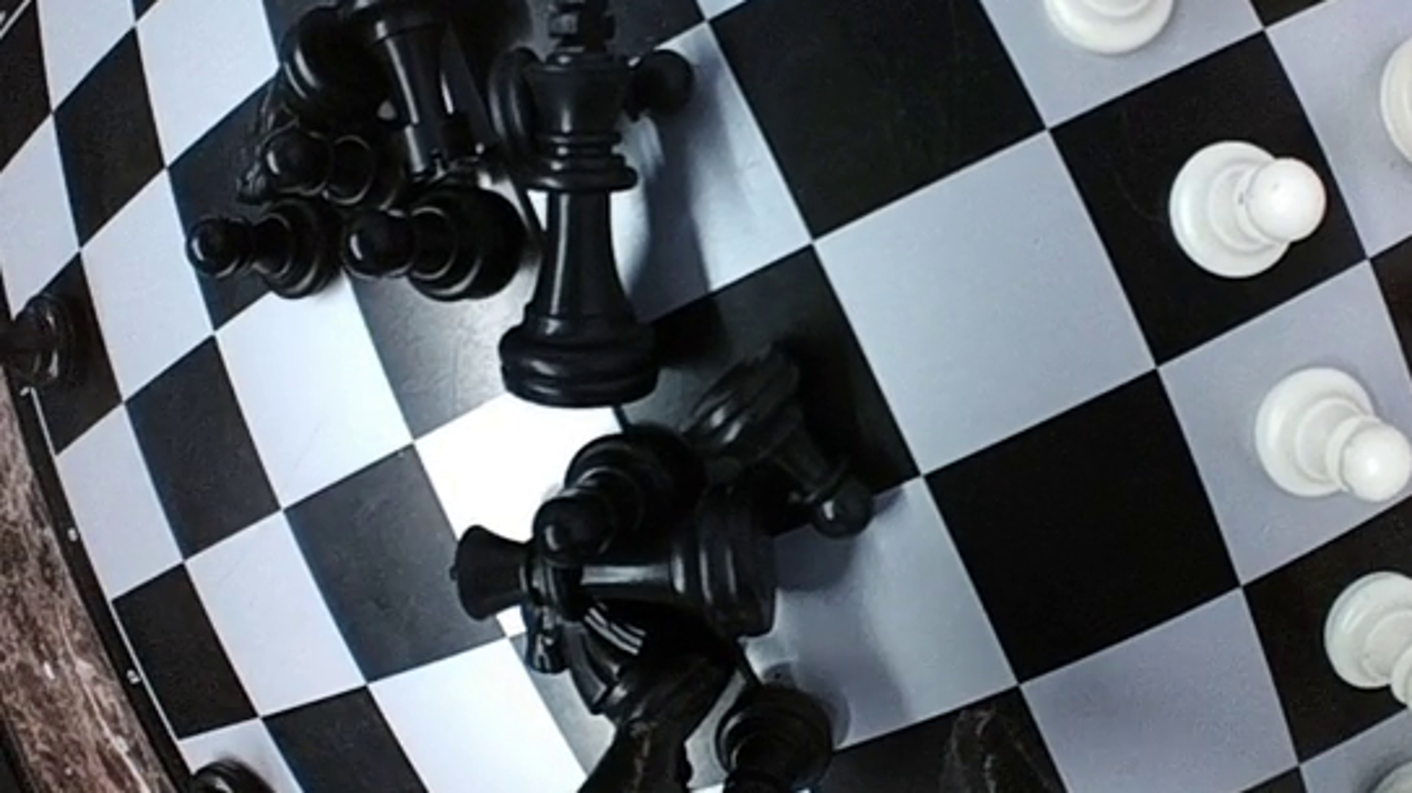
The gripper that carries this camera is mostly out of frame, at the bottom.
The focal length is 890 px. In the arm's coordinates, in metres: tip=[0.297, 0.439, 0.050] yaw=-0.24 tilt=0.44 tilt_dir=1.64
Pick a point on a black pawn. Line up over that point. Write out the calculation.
Black pawn: pixel (776, 731)
Spot straight below the gripper: (831, 693)
Error right in the image ≈ -0.006 m
Error up in the image ≈ -0.004 m
Image right, in the arm's axes = (cos(yaw), sin(yaw)) = (cos(-0.24), sin(-0.24)) = (0.971, -0.238)
Image up, in the arm's axes = (-sin(yaw), cos(yaw)) = (0.238, 0.971)
Move = error right * image right + error up * image up = -0.006 * (0.971, -0.238) + (-0.004) * (0.238, 0.971) = (-0.007, -0.002) m
Target = tip + move = (0.297, 0.439) + (-0.007, -0.002) = (0.290, 0.437) m
Distance to move = sqrt((-0.007)^2 + (-0.002)^2) = 0.007 m
Lined up to begin with (within 0.02 m)? 0.007 < 0.02, so yes
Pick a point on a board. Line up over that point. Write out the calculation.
Board: pixel (903, 188)
Spot straight below the gripper: (831, 693)
Error right in the image ≈ 0.010 m
Error up in the image ≈ 0.065 m
Image right, in the arm's axes = (cos(yaw), sin(yaw)) = (cos(-0.24), sin(-0.24)) = (0.971, -0.238)
Image up, in the arm's axes = (-sin(yaw), cos(yaw)) = (0.238, 0.971)
Move = error right * image right + error up * image up = 0.010 * (0.971, -0.238) + 0.065 * (0.238, 0.971) = (0.025, 0.061) m
Target = tip + move = (0.297, 0.439) + (0.025, 0.061) = (0.322, 0.500) m
Distance to move = sqrt(0.025^2 + 0.061^2) = 0.066 m
Lined up to begin with (within 0.02 m)? 0.066 >= 0.02, so no
